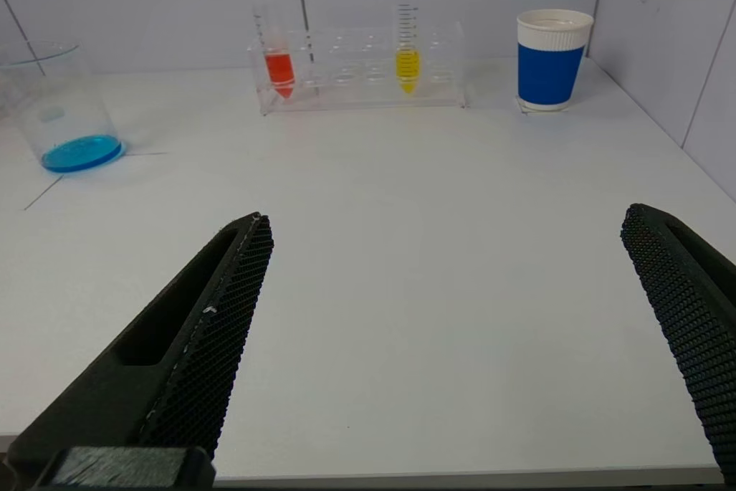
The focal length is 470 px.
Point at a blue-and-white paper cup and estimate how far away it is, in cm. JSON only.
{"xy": [552, 29], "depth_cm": 45.4}
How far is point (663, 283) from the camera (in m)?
0.10
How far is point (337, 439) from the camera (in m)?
0.23
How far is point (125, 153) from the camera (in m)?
0.47
